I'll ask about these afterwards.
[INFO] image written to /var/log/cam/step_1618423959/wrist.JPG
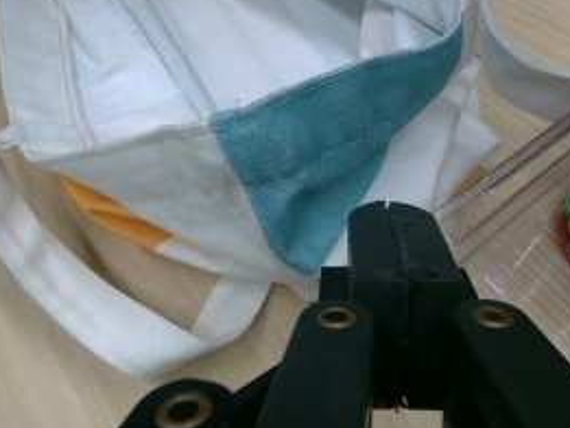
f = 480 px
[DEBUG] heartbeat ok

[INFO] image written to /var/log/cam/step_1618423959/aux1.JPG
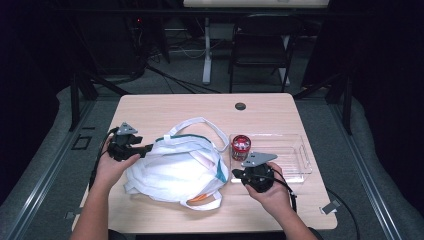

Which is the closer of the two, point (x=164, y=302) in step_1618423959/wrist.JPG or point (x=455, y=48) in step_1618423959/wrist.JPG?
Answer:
point (x=455, y=48) in step_1618423959/wrist.JPG
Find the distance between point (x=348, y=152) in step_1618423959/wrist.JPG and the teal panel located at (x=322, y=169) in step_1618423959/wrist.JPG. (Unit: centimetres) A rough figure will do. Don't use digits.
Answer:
one centimetre
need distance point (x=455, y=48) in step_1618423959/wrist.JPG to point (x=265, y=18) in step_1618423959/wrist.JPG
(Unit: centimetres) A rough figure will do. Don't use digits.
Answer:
eighteen centimetres
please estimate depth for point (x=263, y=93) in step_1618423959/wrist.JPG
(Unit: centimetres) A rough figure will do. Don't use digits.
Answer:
twenty-seven centimetres
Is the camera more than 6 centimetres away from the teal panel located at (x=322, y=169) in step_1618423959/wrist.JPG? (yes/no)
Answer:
yes
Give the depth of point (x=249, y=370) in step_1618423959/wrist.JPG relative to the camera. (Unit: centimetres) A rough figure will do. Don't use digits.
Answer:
nineteen centimetres
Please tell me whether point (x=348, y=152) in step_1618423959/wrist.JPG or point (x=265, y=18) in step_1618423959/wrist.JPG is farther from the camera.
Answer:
point (x=265, y=18) in step_1618423959/wrist.JPG
